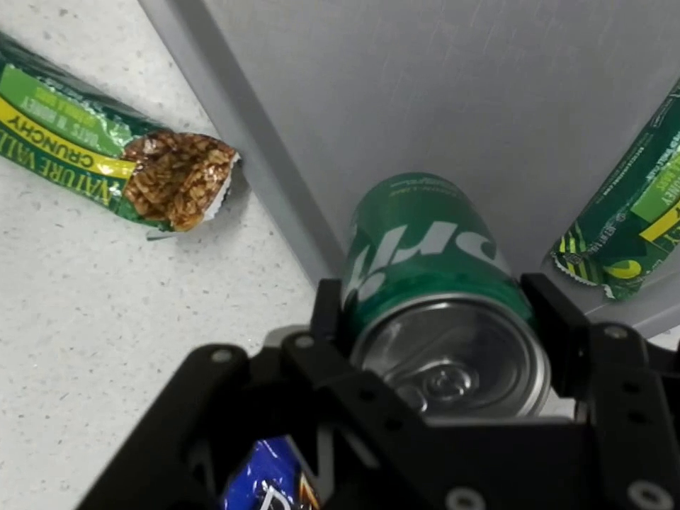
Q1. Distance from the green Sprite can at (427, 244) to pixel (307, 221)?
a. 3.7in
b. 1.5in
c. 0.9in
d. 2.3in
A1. a

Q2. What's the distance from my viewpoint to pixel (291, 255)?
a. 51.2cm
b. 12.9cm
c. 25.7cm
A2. c

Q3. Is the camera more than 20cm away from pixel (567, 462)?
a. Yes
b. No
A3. b

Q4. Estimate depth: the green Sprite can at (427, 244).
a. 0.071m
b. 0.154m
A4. b

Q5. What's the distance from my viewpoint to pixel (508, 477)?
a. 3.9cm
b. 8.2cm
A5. b

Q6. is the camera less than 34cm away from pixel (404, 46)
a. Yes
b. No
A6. a

